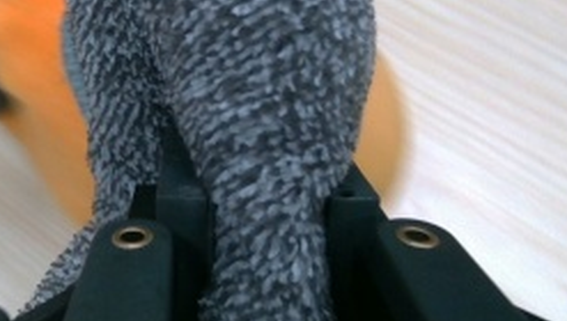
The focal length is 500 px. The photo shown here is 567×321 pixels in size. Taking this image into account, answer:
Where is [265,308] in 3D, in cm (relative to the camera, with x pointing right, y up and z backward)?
(-0.3, -2.1, -7.3)

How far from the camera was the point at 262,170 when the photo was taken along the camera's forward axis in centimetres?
7.5

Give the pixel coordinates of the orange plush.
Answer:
[19, 21]

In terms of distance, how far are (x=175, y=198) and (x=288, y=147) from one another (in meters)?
0.018

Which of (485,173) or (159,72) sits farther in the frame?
(485,173)

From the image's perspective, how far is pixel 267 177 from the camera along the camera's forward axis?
7.5 cm

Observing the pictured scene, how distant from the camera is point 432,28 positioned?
0.887ft

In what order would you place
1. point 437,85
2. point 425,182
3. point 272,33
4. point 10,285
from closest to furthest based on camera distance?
point 272,33
point 10,285
point 425,182
point 437,85

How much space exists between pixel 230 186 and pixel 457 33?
9.10 inches

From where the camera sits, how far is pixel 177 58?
75mm

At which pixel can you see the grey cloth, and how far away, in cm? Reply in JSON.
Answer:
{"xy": [255, 47], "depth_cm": 7.2}

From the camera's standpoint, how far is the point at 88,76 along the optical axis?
0.088 meters

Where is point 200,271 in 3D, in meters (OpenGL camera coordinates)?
(-0.013, -0.017, -0.077)

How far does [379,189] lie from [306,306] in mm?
157

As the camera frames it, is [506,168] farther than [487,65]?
No

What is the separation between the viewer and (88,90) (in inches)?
3.51

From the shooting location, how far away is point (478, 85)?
26.0cm

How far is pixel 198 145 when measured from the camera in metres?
0.077
